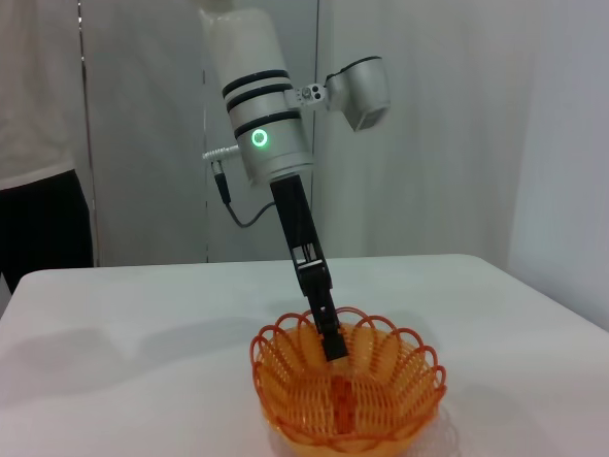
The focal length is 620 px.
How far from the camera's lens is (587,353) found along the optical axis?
2.053 ft

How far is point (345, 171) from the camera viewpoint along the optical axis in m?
1.676

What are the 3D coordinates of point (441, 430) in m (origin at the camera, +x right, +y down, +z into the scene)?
(0.104, 0.154, 0.475)

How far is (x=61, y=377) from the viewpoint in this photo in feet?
1.689

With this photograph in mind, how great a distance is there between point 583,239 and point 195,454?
21.52 inches

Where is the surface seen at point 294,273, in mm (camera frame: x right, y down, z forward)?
(-13, 58, 788)

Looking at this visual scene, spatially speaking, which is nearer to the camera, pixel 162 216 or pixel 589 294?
pixel 589 294

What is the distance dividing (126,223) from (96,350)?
138.5 centimetres

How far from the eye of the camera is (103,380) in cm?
51.4

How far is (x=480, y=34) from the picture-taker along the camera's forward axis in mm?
993

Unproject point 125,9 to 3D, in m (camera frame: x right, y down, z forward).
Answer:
(-0.484, -0.590, 1.718)

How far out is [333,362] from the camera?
50.1 cm

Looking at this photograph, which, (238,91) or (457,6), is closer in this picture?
(238,91)

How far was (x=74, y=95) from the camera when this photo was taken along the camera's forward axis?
5.772 ft

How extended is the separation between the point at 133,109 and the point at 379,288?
1.258 m

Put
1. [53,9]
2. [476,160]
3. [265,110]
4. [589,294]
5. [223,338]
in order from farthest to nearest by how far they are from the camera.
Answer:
[53,9], [476,160], [589,294], [223,338], [265,110]

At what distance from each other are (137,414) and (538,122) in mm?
637

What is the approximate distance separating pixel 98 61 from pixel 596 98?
4.562ft

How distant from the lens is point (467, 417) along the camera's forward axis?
496 millimetres

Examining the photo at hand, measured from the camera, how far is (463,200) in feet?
3.504

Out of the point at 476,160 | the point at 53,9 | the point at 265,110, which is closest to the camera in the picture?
the point at 265,110

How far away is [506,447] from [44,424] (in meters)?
0.334

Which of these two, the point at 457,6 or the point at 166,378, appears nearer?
the point at 166,378
